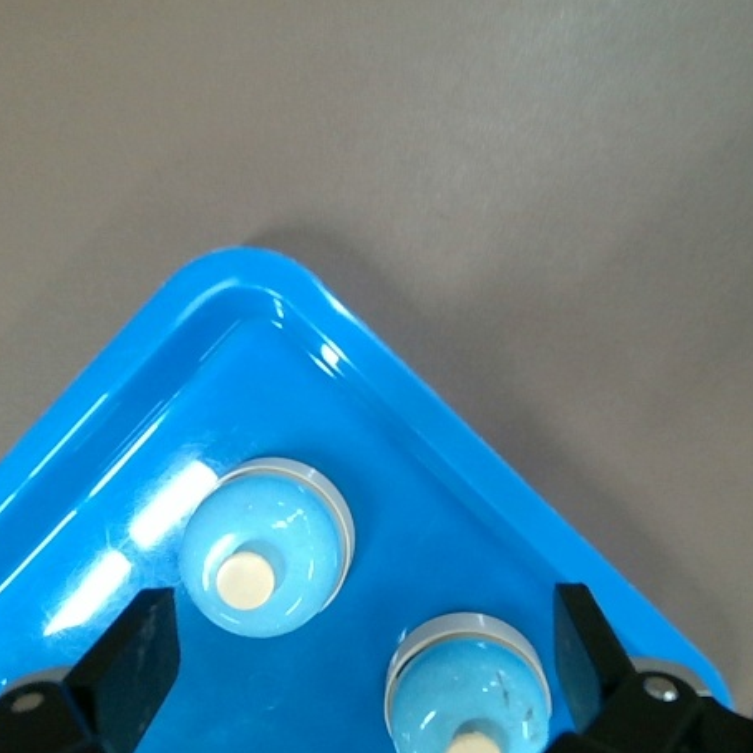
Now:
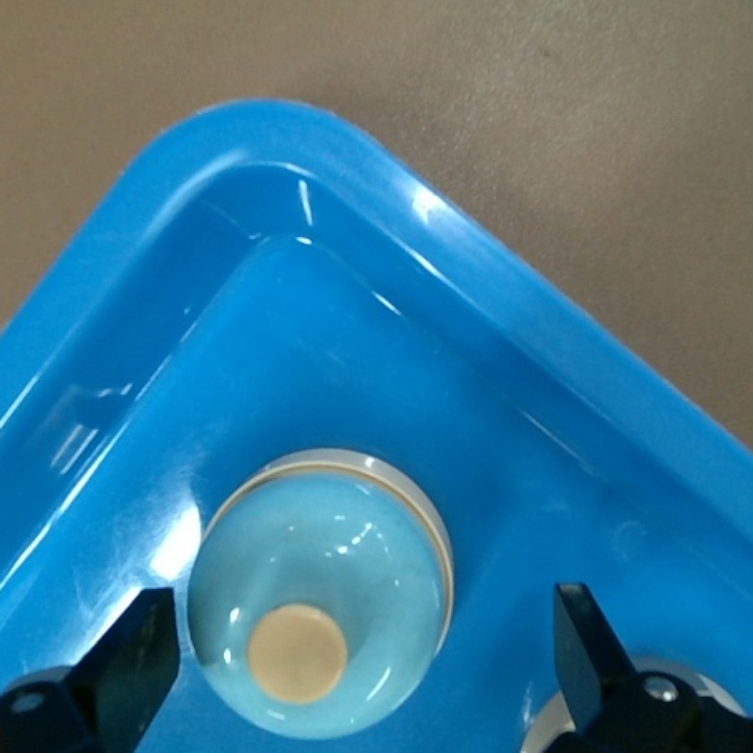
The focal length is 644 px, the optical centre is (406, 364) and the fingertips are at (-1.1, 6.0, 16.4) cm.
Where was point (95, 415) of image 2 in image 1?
[132, 422]
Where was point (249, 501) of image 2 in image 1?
[227, 488]
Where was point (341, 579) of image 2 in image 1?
[277, 541]
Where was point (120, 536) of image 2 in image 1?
[139, 502]
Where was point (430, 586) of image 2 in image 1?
[332, 550]
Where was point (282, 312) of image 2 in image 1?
[259, 368]
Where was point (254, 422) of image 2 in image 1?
[235, 436]
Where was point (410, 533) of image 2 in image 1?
[324, 517]
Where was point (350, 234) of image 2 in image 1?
[305, 330]
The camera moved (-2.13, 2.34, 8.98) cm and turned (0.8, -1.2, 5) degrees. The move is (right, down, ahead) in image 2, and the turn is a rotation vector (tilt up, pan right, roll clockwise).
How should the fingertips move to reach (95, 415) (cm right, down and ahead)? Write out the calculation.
Same point in image 1: (132, 422)
Lens distortion: small
With the camera's turn undone = (132, 422) rotated by (-0.8, 1.2, -5) degrees = (154, 453)
Parallax in x = 154 - 95 = 59 px
Pixels from centre = 154 - 406 = -252 px
Depth = (focal length * move right - pixels from centre * move ahead) / parallax = (644 * (-2.13) - (-252) * 8.98) / 59 = (-1371.72 - (-2262.96)) / 59 = 891.24 / 59 = 15.1 cm
Right of the camera = (x - centre x) * depth / focal length = (95 - 406) * 15.1 / 644 = -7.3 cm
Down from the camera = (y - centre y) * depth / focal length = (415 - 364) * 15.1 / 644 = 1.2 cm
Offset = (right, down, depth) - fingertips = (-7.3, 1.2, 15.1) - (-1.1, 6.0, 16.4) = (-6.2, -4.8, -1.3) cm
Between the fingers? no
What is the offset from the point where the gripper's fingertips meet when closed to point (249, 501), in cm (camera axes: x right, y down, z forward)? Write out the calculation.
Same point in image 1: (227, 488)
Lens distortion: small, but the parallax is too slight for a reliable depth
Depth: about 14.4 cm
Right of the camera = (x - centre x) * depth / focal length = (249 - 406) * 14.4 / 644 = -3.5 cm
Down from the camera = (y - centre y) * depth / focal length = (501 - 364) * 14.4 / 644 = 3.1 cm
Offset = (right, down, depth) - fingertips = (-3.5, 3.1, 14.4) - (-1.1, 6.0, 16.4) = (-2.4, -2.9, -2.0) cm
Between the fingers? no
